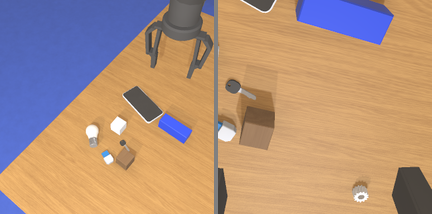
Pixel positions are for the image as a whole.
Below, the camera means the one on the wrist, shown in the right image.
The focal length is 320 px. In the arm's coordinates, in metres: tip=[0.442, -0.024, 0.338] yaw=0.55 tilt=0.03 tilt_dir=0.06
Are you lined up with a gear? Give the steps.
Gear: at (360, 193)
Where the gripper would land: (291, 9)
Gap right in the picture: about 0.116 m
Gap up in the picture: about -0.305 m
Picture right, in the arm's axes = (cos(yaw), sin(yaw)) = (cos(0.55), sin(0.55)) = (0.853, 0.523)
Picture up, in the arm's axes = (-sin(yaw), cos(yaw)) = (-0.523, 0.853)
Move = gap right * picture right + gap up * picture up = 0.116 * (0.853, 0.523) + (-0.305) * (-0.523, 0.853) = (0.258, -0.199) m
New position = tip + move = (0.442, -0.024) + (0.258, -0.199) = (0.700, -0.223) m
Length of the move = sqrt(0.258^2 + (-0.199)^2) = 0.326 m
Lined up (within 0.02 m)? 0.326 >= 0.02, so no
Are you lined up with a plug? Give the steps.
Plug: at (221, 130)
Where the gripper would land: (291, 9)
Gap right in the picture: about -0.101 m
Gap up in the picture: about -0.165 m
Picture right, in the arm's axes = (cos(yaw), sin(yaw)) = (cos(0.55), sin(0.55)) = (0.853, 0.523)
Picture up, in the arm's axes = (-sin(yaw), cos(yaw)) = (-0.523, 0.853)
Move = gap right * picture right + gap up * picture up = -0.101 * (0.853, 0.523) + (-0.165) * (-0.523, 0.853) = (0.000, -0.194) m
New position = tip + move = (0.442, -0.024) + (0.000, -0.194) = (0.442, -0.218) m
Length of the move = sqrt(0.000^2 + (-0.194)^2) = 0.194 m
Lined up (within 0.02 m)? 0.194 >= 0.02, so no
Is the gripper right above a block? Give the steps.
Block: at (347, 17)
Where the gripper would land: (291, 9)
Gap right in the picture: about 0.059 m
Gap up in the picture: about 0.004 m
Picture right, in the arm's axes = (cos(yaw), sin(yaw)) = (cos(0.55), sin(0.55)) = (0.853, 0.523)
Picture up, in the arm's axes = (-sin(yaw), cos(yaw)) = (-0.523, 0.853)
Move = gap right * picture right + gap up * picture up = 0.059 * (0.853, 0.523) + 0.004 * (-0.523, 0.853) = (0.048, 0.034) m
New position = tip + move = (0.442, -0.024) + (0.048, 0.034) = (0.490, 0.010) m
Length of the move = sqrt(0.048^2 + 0.034^2) = 0.059 m
Lined up (within 0.02 m)? 0.059 >= 0.02, so no
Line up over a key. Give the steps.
Key: at (237, 88)
Where the gripper would land: (291, 9)
Gap right in the picture: about -0.074 m
Gap up in the picture: about -0.104 m
Picture right, in the arm's axes = (cos(yaw), sin(yaw)) = (cos(0.55), sin(0.55)) = (0.853, 0.523)
Picture up, in the arm's axes = (-sin(yaw), cos(yaw)) = (-0.523, 0.853)
Move = gap right * picture right + gap up * picture up = -0.074 * (0.853, 0.523) + (-0.104) * (-0.523, 0.853) = (-0.009, -0.127) m
New position = tip + move = (0.442, -0.024) + (-0.009, -0.127) = (0.433, -0.151) m
Length of the move = sqrt((-0.009)^2 + (-0.127)^2) = 0.127 m
Lined up to begin with (within 0.02 m)? 0.127 >= 0.02, so no
